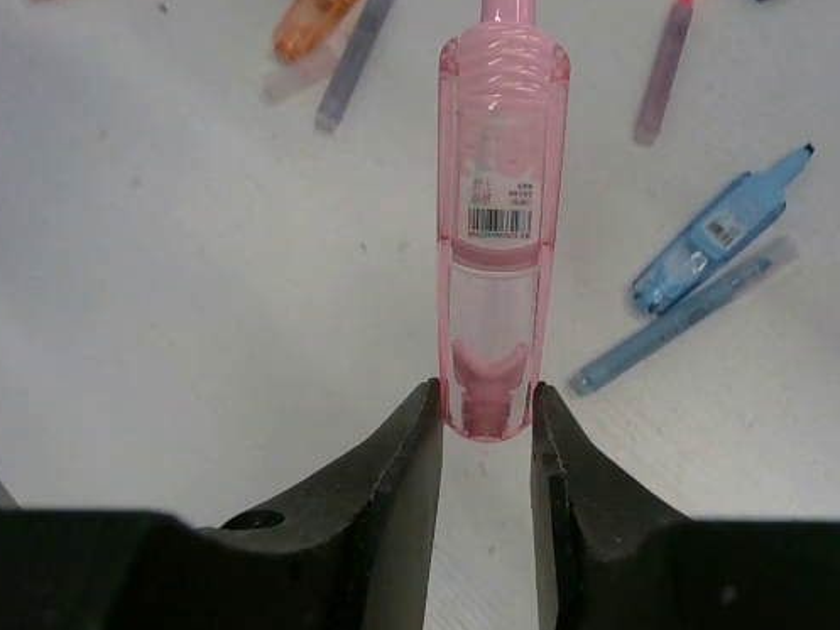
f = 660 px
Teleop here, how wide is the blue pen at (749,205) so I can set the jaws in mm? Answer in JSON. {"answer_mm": 25}
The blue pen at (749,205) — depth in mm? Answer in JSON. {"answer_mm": 302}
